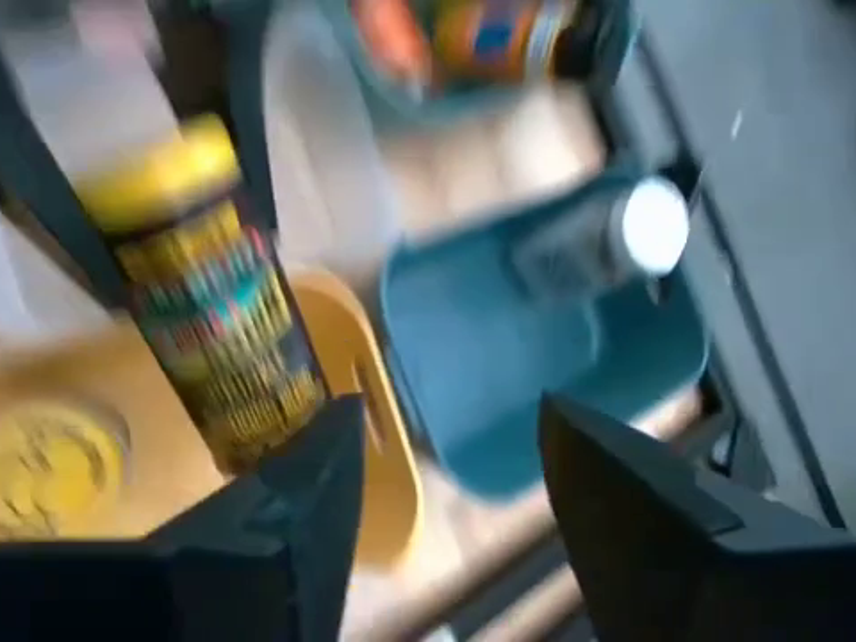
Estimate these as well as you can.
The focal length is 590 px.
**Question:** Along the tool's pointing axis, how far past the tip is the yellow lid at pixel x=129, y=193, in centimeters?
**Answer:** Roughly 5.7 cm.

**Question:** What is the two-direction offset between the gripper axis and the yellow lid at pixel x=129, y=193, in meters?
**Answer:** Left: 0.081 m, then up: 0.033 m.

